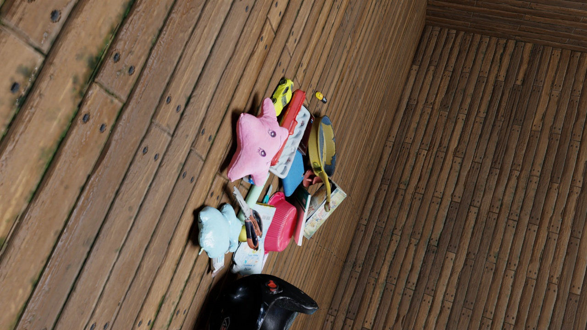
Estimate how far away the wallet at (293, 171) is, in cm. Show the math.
Edge pixels: (303, 158), (284, 194)
True size: about 11.5 cm
Size in pixels = sqrt((303 - 284)^2 + (194 - 158)^2) = 41 px
Focal length: about 420 px
Depth = focal length * true size / size in pixels = 420 * 11.5 / 41 = 117.8 cm
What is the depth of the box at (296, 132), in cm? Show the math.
Edge pixels: (305, 92), (271, 173)
True size: about 22.0 cm
Size in pixels = sqrt((305 - 271)^2 + (173 - 92)^2) = 88 px
Depth = focal length * true size / size in pixels = 420 * 22.0 / 88 = 105.0 cm
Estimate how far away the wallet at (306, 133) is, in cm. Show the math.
Edge pixels: (310, 112), (301, 153)
True size: about 11.9 cm
Size in pixels = sqrt((310 - 301)^2 + (153 - 112)^2) = 42 px
Depth = focal length * true size / size in pixels = 420 * 11.9 / 42 = 119.0 cm
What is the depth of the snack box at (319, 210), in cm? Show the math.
Edge pixels: (342, 190), (303, 235)
True size: about 19.4 cm
Size in pixels = sqrt((342 - 303)^2 + (235 - 190)^2) = 60 px
Depth = focal length * true size / size in pixels = 420 * 19.4 / 60 = 135.8 cm
